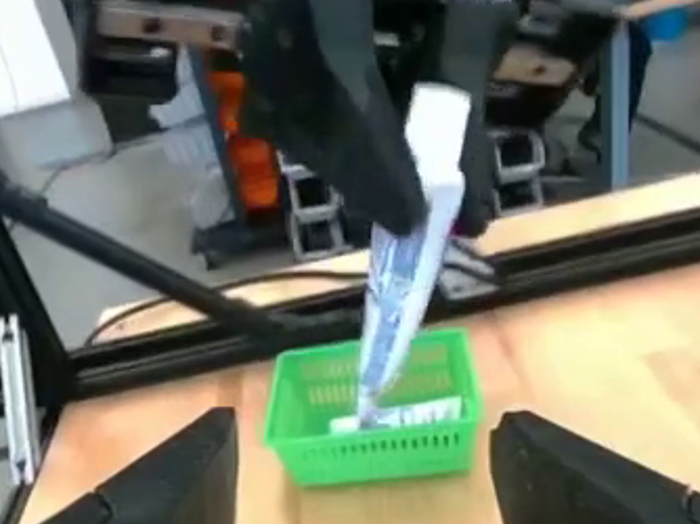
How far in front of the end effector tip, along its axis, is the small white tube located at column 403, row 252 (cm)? 8.7 cm
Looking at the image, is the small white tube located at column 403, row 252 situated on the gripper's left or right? right
